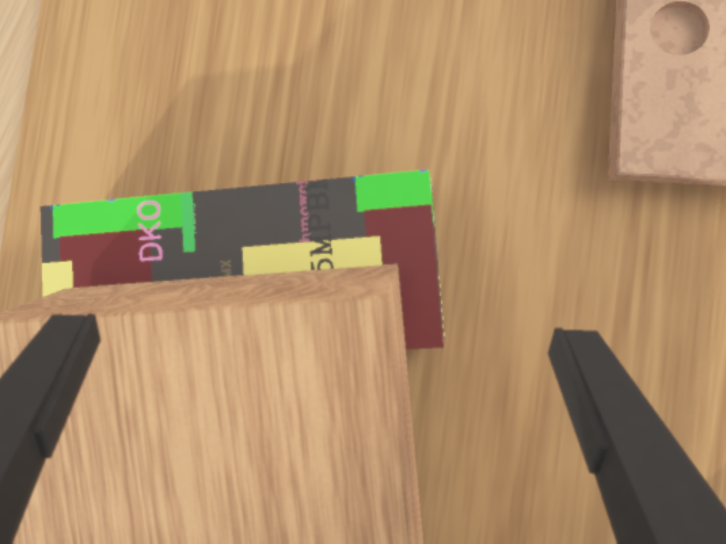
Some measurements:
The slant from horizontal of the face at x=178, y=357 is 11 degrees.
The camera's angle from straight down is 7 degrees.
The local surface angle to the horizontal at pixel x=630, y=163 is 0 degrees.
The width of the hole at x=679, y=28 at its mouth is 1.3 cm.
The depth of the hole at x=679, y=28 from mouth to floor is 0.4 cm.
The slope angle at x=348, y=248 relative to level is 0 degrees.
